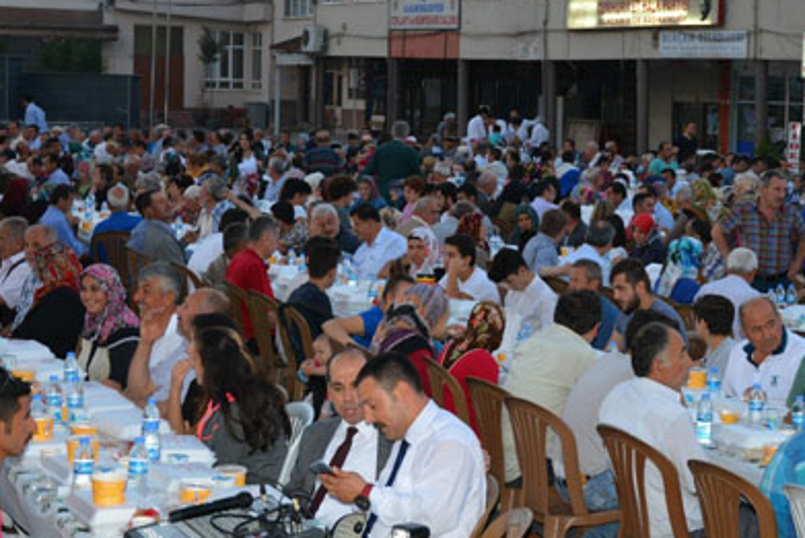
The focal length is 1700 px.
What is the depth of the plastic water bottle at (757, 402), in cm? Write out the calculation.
Opposite edges: (757, 383), (757, 424)
Actual span across the view: about 19.4 cm
Span in the image = 424 - 383 = 41 px
Depth = focal length * actual span / span in the image = 1700 * 19.4 / 41 = 804.4 cm
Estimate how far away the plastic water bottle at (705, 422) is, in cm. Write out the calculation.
Opposite edges: (706, 392), (703, 444)
Actual span across the view: about 24.1 cm
Span in the image = sqrt((706 - 703)^2 + (444 - 392)^2) = 52 px
Depth = focal length * actual span / span in the image = 1700 * 24.1 / 52 = 787.9 cm
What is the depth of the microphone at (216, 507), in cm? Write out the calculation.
Opposite edges: (167, 515), (255, 498)
Actual span across the view: about 26.6 cm
Span in the image = sqrt((255 - 167)^2 + (515 - 498)^2) = 90 px
Depth = focal length * actual span / span in the image = 1700 * 26.6 / 90 = 502.4 cm
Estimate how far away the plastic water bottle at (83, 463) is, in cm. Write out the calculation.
Opposite edges: (88, 435), (81, 485)
Actual span across the view: about 18.8 cm
Span in the image = sqrt((88 - 81)^2 + (485 - 435)^2) = 50 px
Depth = focal length * actual span / span in the image = 1700 * 18.8 / 50 = 639.2 cm
